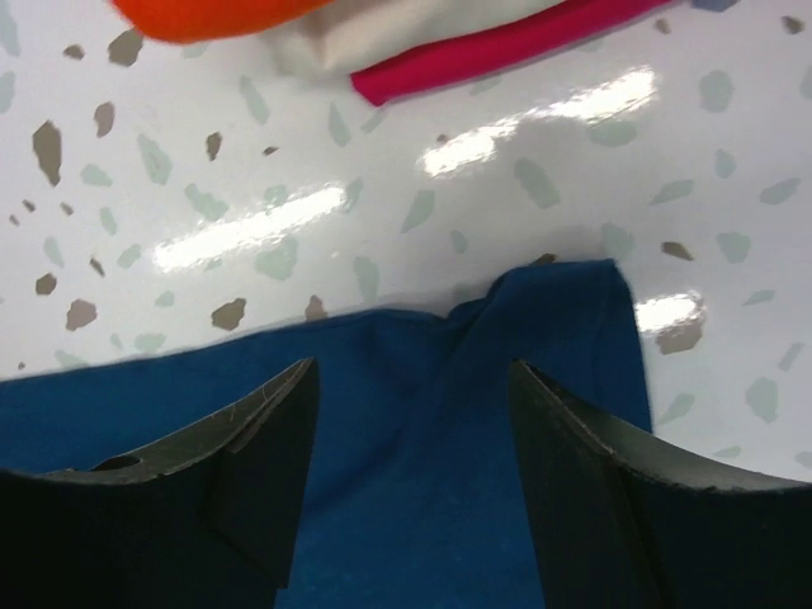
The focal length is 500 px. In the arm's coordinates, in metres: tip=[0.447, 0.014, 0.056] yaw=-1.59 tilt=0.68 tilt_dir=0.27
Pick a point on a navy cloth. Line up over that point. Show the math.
Navy cloth: at (415, 519)
Going straight down, the gripper lands at: (435, 337)
Gap right in the picture ≈ -0.009 m
Gap up in the picture ≈ -0.085 m
Picture right, in the arm's axes = (cos(yaw), sin(yaw)) = (cos(-1.59), sin(-1.59)) = (-0.019, -1.000)
Picture up, in the arm's axes = (-sin(yaw), cos(yaw)) = (1.000, -0.019)
Move = gap right × picture right + gap up × picture up = -0.009 × (-0.019, -1.000) + (-0.085) × (1.000, -0.019) = (-0.085, 0.011) m
Goal = tip + move = (0.447, 0.014) + (-0.085, 0.011) = (0.362, 0.025) m
Distance to move = √((-0.085)² + 0.011²) = 0.086 m
Lined up already (within 0.02 m)? 0.086 ≥ 0.02, so no
